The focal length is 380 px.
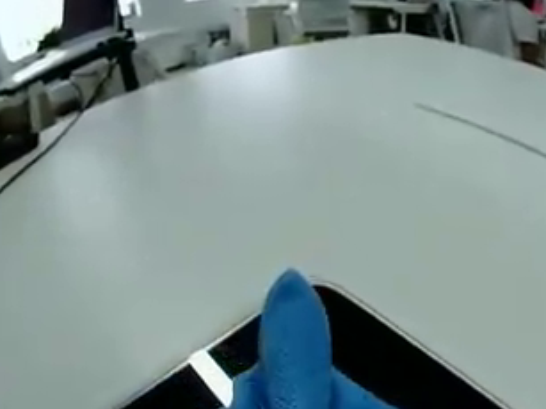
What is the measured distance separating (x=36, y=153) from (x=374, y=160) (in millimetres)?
451

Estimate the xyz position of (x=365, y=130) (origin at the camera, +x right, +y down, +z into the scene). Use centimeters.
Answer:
(8.9, -7.5, 36.0)

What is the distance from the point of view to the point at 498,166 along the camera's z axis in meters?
0.29

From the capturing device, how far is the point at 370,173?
28.6 cm

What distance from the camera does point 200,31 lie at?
4541 millimetres

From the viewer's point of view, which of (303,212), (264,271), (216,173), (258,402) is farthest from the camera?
(216,173)

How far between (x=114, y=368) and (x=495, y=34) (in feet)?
6.71

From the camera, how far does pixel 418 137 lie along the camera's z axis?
342 mm

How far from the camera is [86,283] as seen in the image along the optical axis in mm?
213

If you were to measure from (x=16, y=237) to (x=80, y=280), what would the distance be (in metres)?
0.12

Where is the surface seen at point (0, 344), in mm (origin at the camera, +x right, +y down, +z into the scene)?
(-170, 75, 177)

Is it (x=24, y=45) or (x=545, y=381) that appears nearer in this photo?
(x=545, y=381)

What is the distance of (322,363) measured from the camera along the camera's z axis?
112 mm

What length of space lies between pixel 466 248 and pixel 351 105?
264mm

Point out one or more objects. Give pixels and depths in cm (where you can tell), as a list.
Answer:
- cable (32,162)
- round table (278,173): 29.9 cm
- cloth (296,368): 10.9 cm

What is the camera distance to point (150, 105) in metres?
0.53

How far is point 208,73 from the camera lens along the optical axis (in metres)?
0.67

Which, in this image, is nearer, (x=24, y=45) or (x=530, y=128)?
(x=530, y=128)
